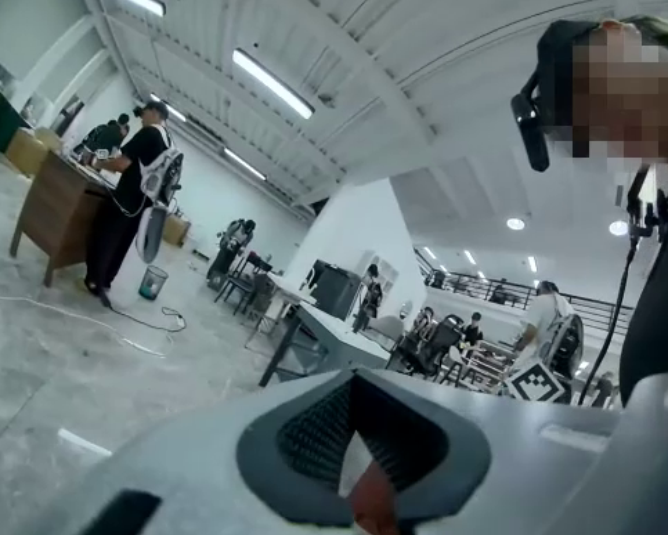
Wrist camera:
What's nearer the camera in this picture, the surface at (317, 116) or the surface at (361, 463)? Answer: The surface at (361, 463).
How far into the scene is the surface at (166, 295), counting from the camera? Answer: 2.12 metres.
Figure out whether the surface at (220, 101) or the surface at (404, 353) is nearer the camera. Answer: The surface at (404, 353).
how far away is the surface at (353, 289) from the camera in this shot Answer: 3.04 metres.
How far is the surface at (381, 257) from me, looking through this camera? Answer: 4.85 metres.
The surface at (404, 353) to the surface at (381, 257), how far? Answer: 2.63 metres.
